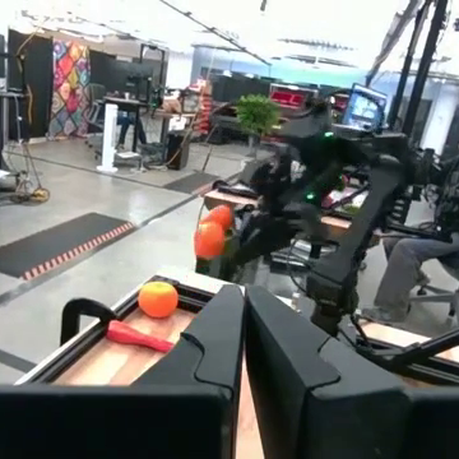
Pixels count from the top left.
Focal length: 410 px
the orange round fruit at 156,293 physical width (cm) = 8
